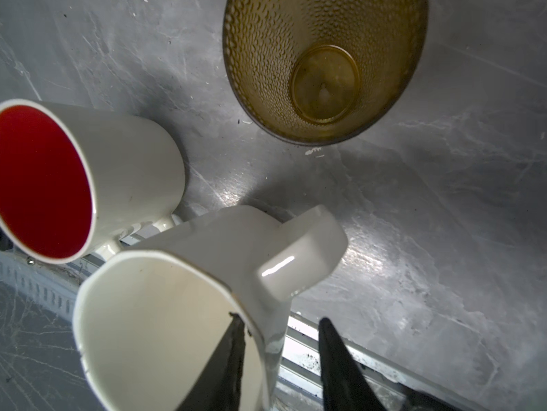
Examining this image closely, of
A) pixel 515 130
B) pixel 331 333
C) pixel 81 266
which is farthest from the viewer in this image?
pixel 81 266

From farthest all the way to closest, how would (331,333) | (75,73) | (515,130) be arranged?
(75,73), (515,130), (331,333)

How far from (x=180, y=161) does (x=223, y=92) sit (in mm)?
61

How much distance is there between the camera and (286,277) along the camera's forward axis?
80mm

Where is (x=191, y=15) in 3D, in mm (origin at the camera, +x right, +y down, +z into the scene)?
(-60, -130, 165)

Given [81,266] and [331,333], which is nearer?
[331,333]

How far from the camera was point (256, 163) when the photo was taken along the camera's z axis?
0.178m

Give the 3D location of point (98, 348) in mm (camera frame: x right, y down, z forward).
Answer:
(-76, 58, 103)

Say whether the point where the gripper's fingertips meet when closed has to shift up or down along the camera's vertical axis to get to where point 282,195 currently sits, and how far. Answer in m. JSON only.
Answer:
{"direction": "up", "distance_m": 0.055}

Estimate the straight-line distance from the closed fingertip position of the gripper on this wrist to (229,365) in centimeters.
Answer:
2.9

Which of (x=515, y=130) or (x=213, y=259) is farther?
(x=515, y=130)

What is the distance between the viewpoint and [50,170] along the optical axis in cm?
16.1

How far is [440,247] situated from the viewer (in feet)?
0.520

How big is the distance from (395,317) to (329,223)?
141 mm

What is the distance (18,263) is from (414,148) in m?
0.400

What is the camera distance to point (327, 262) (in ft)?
0.256

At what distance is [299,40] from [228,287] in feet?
0.448

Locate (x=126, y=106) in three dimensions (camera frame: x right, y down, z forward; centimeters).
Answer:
(-12.4, -7.9, 19.5)

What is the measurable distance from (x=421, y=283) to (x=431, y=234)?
0.117 ft

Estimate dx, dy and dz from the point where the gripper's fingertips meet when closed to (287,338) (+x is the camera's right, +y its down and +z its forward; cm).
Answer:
(1.1, 6.0, 10.7)

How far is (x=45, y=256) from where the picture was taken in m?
0.139

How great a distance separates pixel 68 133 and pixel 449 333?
0.267m

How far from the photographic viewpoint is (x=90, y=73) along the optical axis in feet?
0.644

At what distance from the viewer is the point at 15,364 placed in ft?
0.985

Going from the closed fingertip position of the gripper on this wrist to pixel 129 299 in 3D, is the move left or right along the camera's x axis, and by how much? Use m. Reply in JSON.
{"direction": "left", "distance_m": 0.069}

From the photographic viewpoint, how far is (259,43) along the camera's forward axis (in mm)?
110

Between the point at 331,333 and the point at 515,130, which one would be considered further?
the point at 515,130
